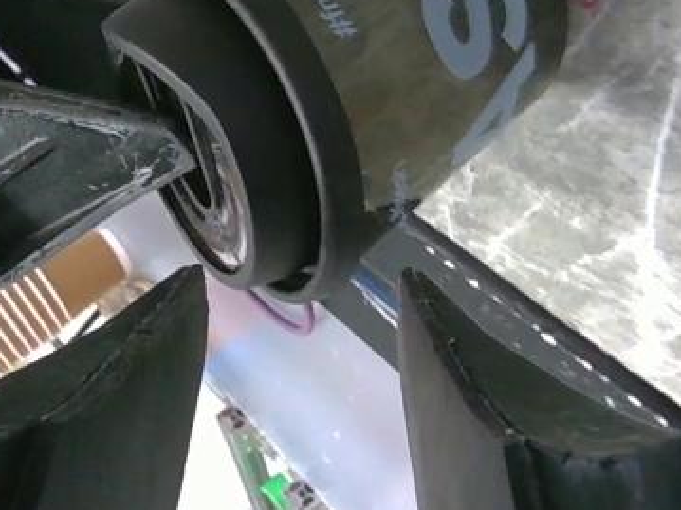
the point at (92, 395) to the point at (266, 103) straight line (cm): 7.7
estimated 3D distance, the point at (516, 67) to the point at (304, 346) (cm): 38.2
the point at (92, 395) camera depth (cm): 8.5
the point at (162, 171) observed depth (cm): 17.9
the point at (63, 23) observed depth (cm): 21.4
